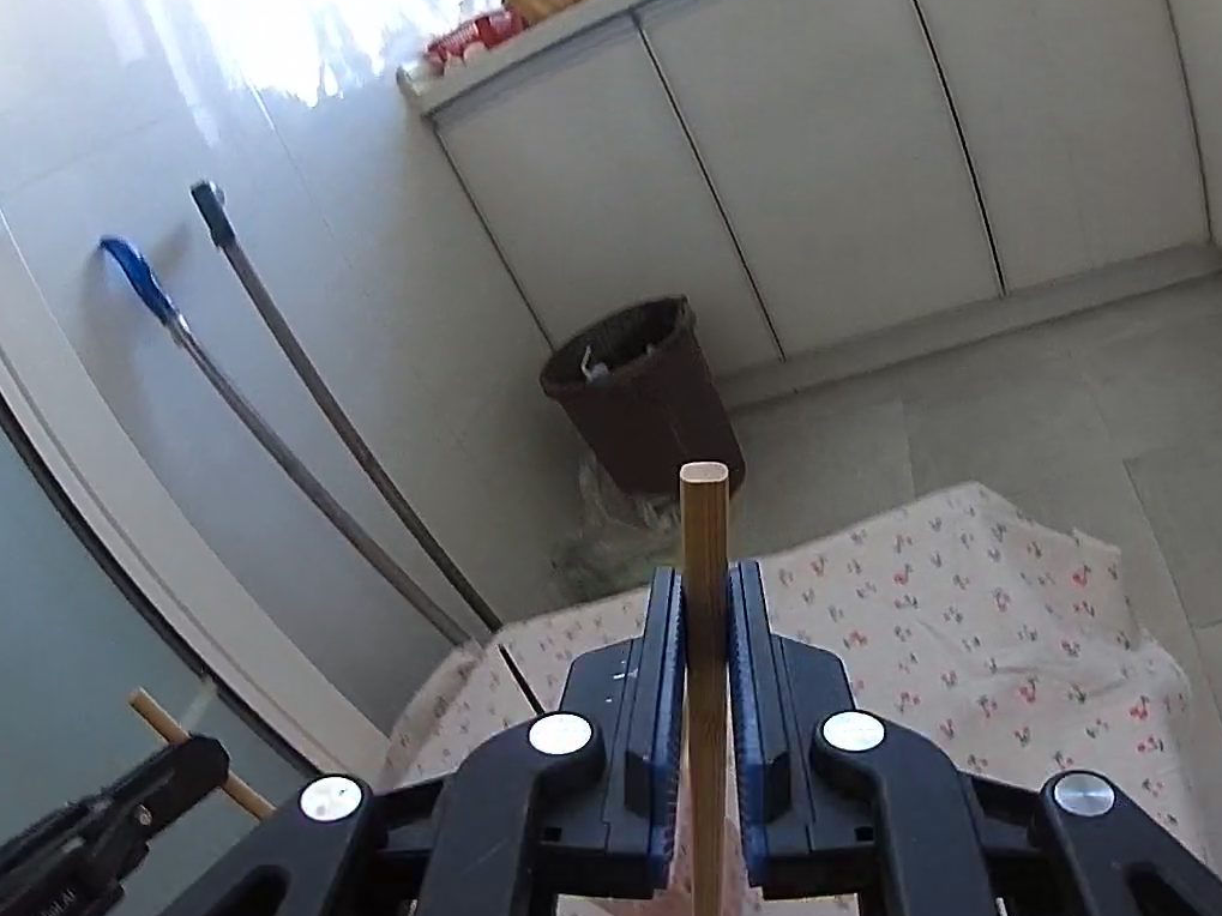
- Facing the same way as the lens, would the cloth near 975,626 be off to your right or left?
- Right.
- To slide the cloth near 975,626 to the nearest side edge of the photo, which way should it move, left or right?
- Right.
